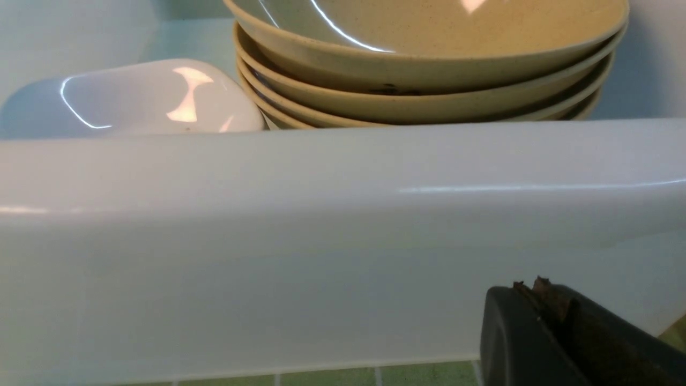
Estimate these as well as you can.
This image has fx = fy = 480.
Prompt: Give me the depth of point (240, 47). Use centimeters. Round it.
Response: 26 centimeters

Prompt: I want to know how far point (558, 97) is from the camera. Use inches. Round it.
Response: 10 inches

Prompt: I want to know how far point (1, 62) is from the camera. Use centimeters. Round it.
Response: 30 centimeters

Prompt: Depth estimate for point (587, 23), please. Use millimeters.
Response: 270 millimeters

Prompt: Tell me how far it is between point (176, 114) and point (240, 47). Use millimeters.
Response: 70 millimeters

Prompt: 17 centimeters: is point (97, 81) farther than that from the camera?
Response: Yes

